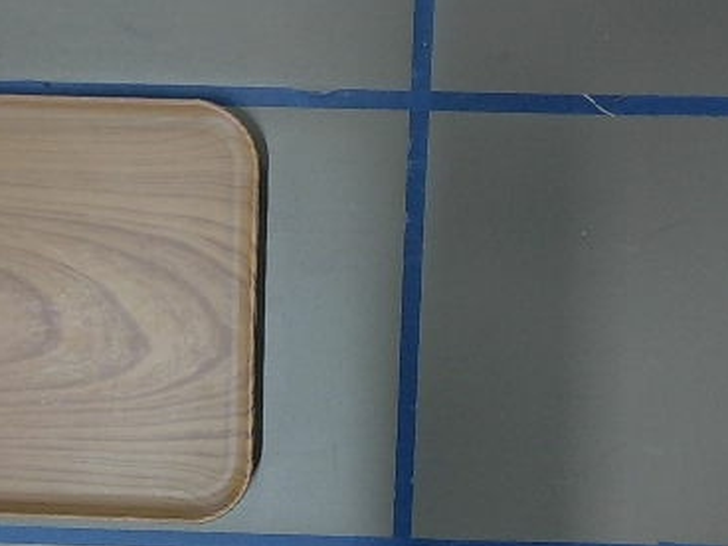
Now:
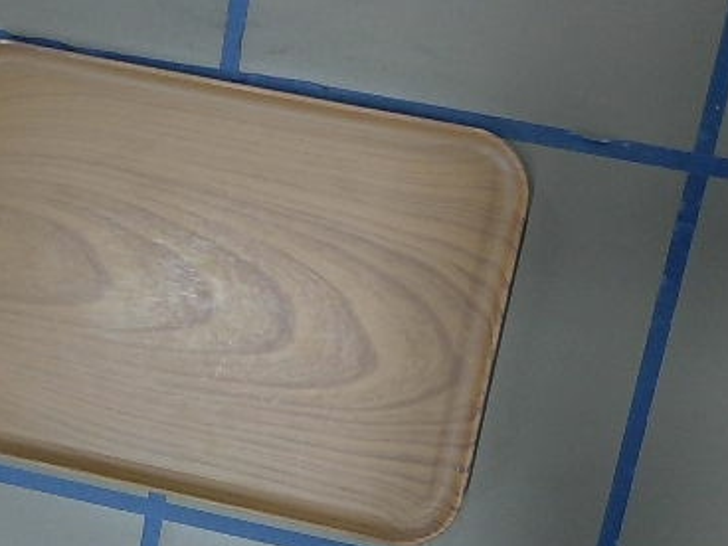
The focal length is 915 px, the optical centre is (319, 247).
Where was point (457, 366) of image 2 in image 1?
[227, 336]
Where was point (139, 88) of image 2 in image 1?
out of view
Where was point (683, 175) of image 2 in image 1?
[406, 113]
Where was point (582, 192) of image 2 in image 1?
[313, 146]
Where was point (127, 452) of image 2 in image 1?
out of view
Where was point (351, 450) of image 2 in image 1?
[139, 437]
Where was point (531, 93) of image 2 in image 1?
[246, 58]
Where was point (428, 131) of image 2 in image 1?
[154, 110]
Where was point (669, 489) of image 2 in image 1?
[451, 419]
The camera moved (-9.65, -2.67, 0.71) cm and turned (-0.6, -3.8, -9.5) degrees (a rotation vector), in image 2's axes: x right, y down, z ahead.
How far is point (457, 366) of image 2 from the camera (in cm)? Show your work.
Match in image 1: (227, 336)
Lens distortion: small
Without the rotation = (227, 336) rotated by (0.6, 3.8, 9.5) degrees = (275, 315)
Parallax in x = 275 − 457 = -182 px
Pixels from centre = 275 − 319 = -44 px
Depth = (focal length × move right − pixels from centre × move ahead) / parallax = (915 × (-9.65) − (-44) × 0.71) / (-182) = (-8829.75 − (-31.24)) / (-182) = -8798.51 / (-182) = 48.3 cm
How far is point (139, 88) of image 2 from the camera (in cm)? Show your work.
Match in image 1: out of view, so can't triangulate
Depth by eye ≈ 48.0 cm
